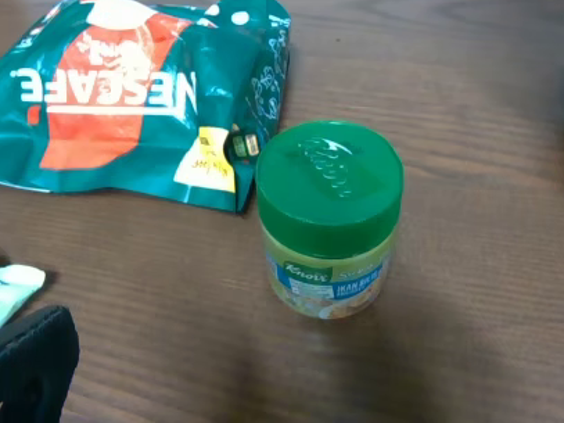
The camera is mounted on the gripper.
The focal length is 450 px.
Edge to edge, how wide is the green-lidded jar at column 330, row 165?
0.060 m
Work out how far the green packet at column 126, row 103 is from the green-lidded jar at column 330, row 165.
0.159 m
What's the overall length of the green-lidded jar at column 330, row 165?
0.099 m
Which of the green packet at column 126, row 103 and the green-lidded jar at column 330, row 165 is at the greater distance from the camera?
the green packet
